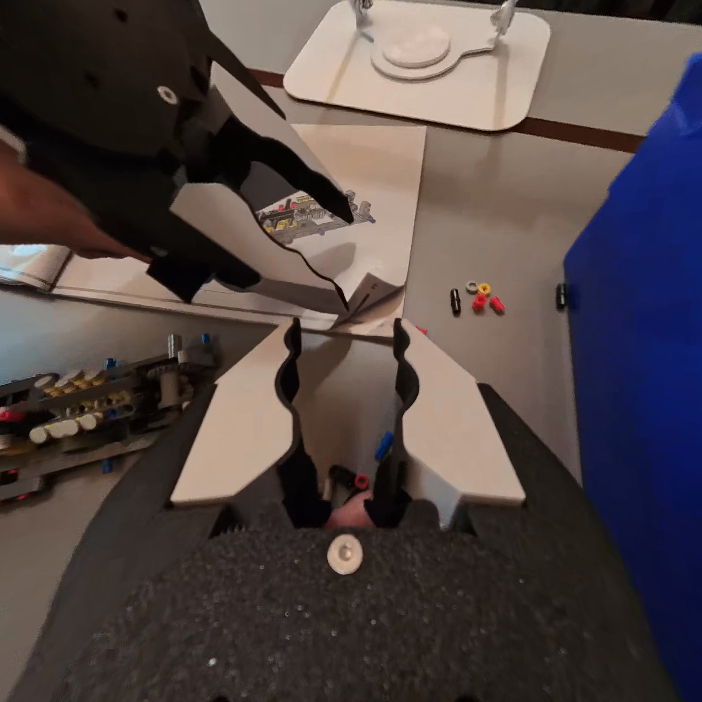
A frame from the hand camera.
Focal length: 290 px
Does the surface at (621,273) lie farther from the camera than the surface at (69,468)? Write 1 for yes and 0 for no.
0
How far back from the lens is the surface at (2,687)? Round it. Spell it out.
Fifteen centimetres
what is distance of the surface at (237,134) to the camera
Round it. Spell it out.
Thirteen centimetres
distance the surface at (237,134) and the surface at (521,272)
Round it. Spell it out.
Nineteen centimetres
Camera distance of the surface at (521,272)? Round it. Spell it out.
Twenty centimetres
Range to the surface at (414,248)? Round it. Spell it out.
Twenty-one centimetres
